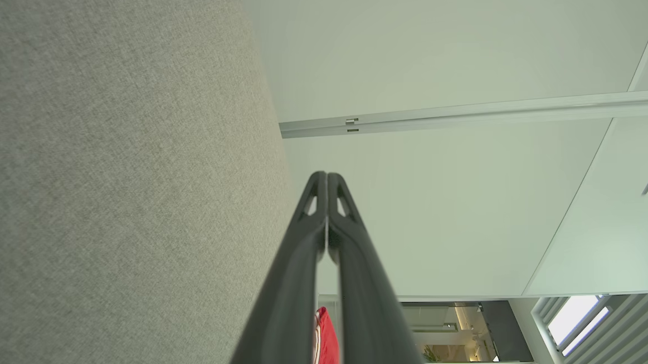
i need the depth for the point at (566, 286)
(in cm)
116.4
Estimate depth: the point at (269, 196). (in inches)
14.7
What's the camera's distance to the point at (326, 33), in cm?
63.2
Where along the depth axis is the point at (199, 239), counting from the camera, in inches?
8.7
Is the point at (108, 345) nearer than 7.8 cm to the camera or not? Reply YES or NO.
NO
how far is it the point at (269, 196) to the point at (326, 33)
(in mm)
466
